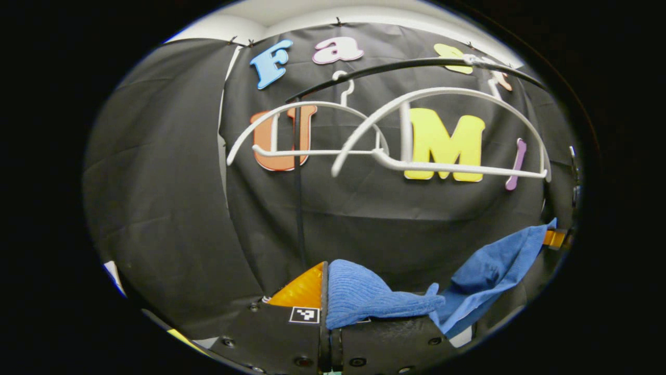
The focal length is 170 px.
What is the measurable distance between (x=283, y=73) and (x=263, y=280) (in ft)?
4.188

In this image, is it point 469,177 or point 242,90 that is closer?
point 469,177

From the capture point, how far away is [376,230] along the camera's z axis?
58.1 cm

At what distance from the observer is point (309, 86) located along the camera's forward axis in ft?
1.709

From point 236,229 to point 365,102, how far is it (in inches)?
34.87

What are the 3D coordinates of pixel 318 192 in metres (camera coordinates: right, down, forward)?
(-0.053, 0.002, 0.610)

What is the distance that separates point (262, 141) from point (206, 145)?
0.266 metres

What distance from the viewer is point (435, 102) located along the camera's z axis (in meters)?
0.431

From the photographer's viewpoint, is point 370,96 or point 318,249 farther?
point 318,249

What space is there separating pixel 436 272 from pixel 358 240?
470 mm

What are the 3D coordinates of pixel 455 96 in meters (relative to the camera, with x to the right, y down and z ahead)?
(0.463, -0.409, 0.390)

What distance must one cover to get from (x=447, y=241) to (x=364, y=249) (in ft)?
1.182

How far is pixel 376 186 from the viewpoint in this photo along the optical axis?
1.840 feet

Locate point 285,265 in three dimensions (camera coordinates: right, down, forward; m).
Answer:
(-0.248, 0.443, 0.782)

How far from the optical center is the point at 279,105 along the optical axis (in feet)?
1.845

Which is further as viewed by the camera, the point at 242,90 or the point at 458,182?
the point at 242,90

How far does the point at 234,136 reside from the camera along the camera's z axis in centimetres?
60.9

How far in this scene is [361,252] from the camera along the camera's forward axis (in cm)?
62.2

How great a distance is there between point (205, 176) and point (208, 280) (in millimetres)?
602

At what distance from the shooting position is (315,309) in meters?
0.067

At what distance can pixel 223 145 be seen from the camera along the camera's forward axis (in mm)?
640
